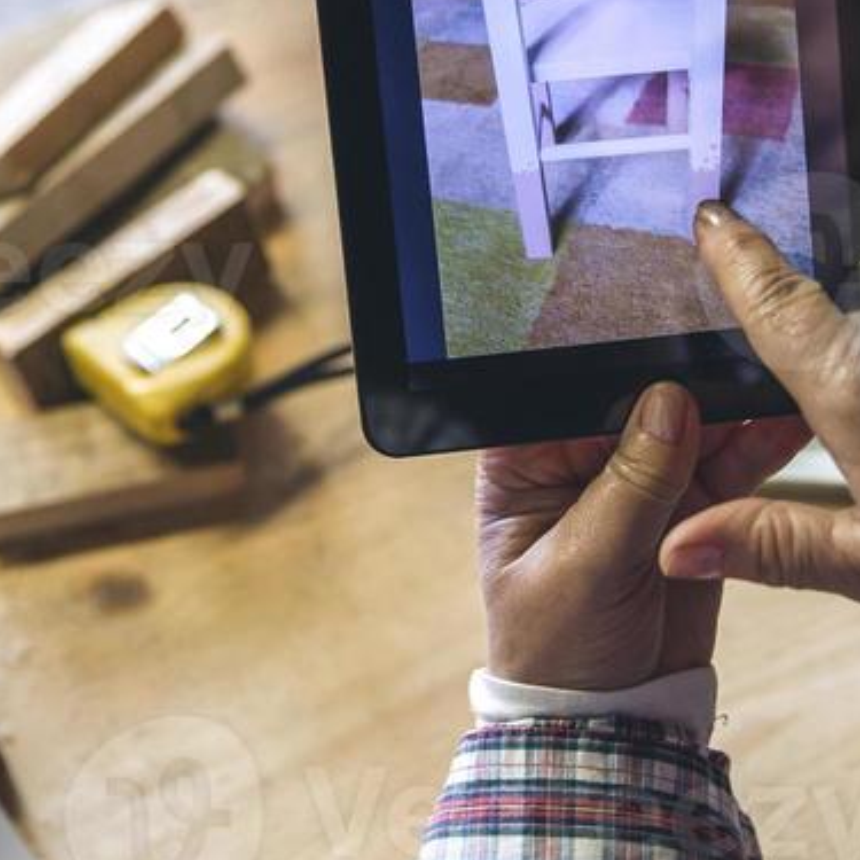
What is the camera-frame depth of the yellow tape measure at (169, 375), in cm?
82.0
